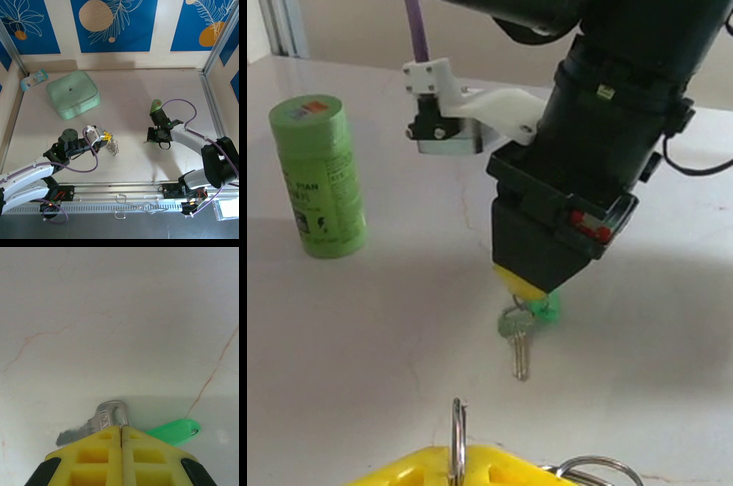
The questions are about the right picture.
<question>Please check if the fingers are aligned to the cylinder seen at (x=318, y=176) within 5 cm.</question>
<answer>No.</answer>
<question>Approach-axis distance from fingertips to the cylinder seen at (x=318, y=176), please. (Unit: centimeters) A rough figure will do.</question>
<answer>About 30 cm.</answer>
